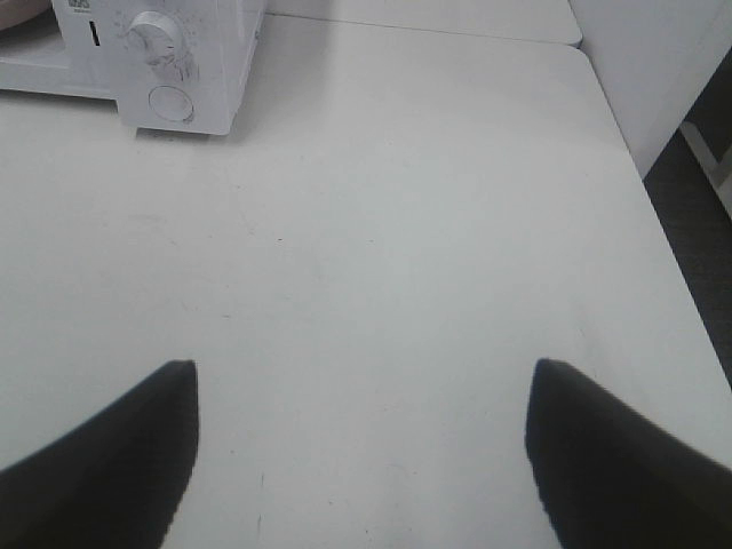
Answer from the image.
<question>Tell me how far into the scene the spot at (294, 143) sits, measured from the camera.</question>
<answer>53.5 cm.</answer>
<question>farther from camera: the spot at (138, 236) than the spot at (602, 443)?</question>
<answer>Yes.</answer>
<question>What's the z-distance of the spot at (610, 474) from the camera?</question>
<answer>8.8 cm.</answer>
